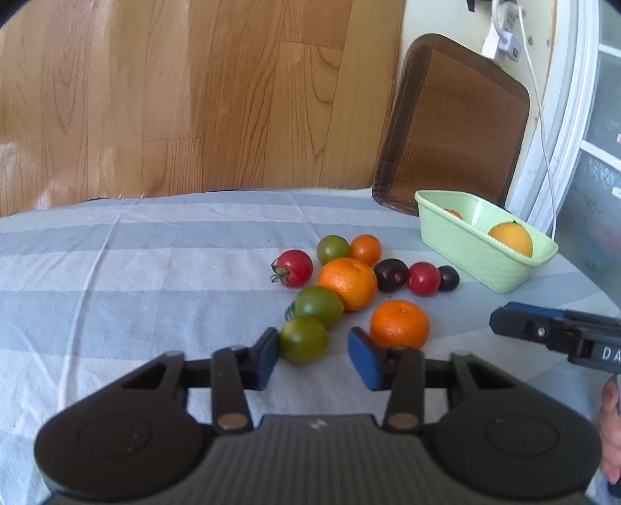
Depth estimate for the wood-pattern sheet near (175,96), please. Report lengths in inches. 11.7 in
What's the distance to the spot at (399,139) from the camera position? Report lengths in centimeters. 42.1 cm
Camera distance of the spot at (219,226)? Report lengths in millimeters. 287 mm
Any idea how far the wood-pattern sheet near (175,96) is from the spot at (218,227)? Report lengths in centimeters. 20.2 cm
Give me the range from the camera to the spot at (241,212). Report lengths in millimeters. 327 mm
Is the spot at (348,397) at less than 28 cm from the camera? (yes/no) yes
